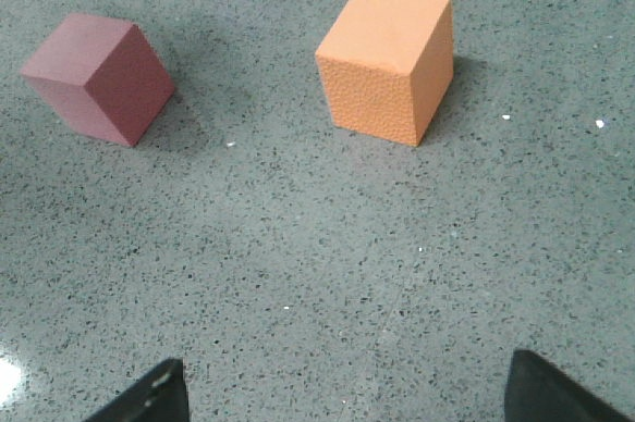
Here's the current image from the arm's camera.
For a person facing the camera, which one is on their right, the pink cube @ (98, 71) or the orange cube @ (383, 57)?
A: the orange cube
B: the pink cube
B

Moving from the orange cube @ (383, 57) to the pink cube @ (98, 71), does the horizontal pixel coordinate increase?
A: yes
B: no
B

